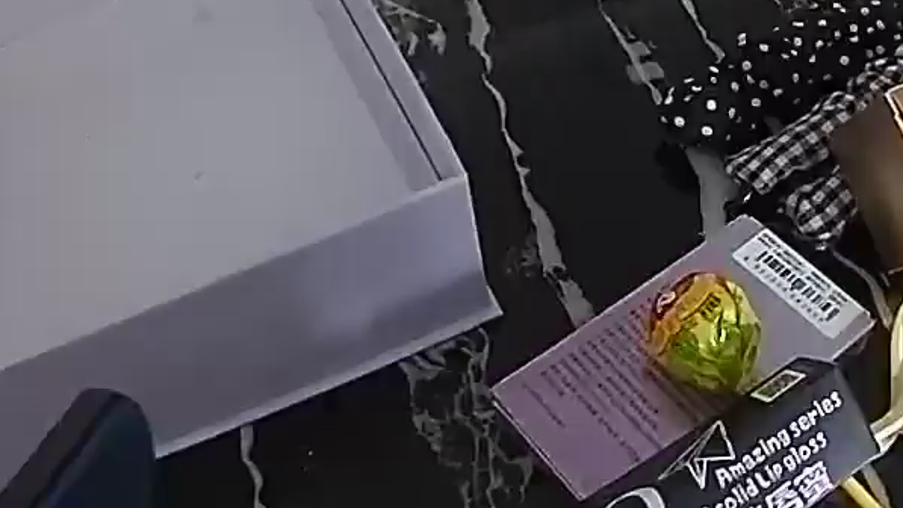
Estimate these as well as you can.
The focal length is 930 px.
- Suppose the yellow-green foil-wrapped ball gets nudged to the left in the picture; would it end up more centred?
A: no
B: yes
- B
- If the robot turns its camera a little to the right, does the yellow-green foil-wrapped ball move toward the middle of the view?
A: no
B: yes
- B
